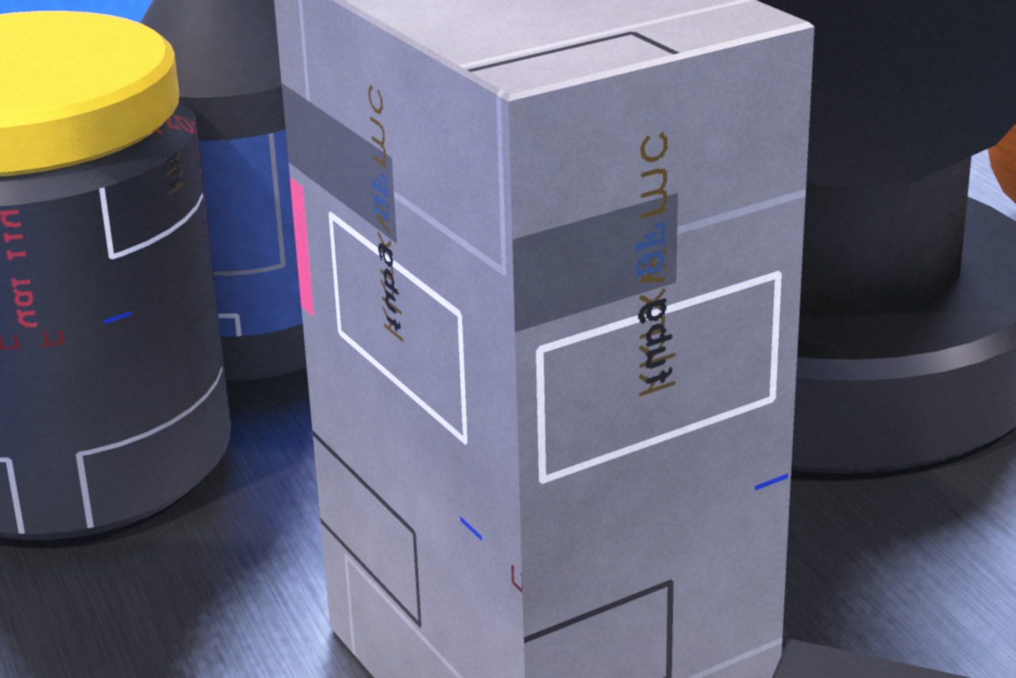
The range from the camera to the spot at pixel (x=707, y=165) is 0.33 m.
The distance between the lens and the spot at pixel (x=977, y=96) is 0.46 m.
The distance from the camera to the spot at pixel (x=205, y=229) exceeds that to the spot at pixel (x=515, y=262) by 0.17 m.
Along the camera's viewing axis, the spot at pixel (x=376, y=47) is 0.34 m out.
